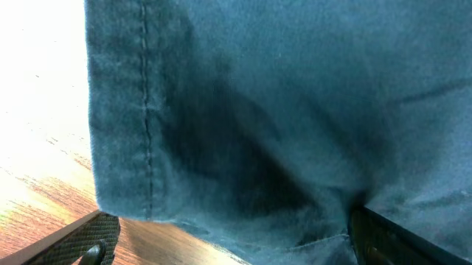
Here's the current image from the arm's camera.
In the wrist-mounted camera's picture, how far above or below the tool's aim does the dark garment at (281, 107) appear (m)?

Moving 0.046 meters up aligns it.

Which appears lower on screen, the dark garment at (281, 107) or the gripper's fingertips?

In the image, the gripper's fingertips appear lower than the dark garment at (281, 107).

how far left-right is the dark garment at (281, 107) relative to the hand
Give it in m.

It comes to 0.015 meters to the right.

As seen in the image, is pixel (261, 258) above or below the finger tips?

In the image, pixel (261, 258) is below the finger tips.

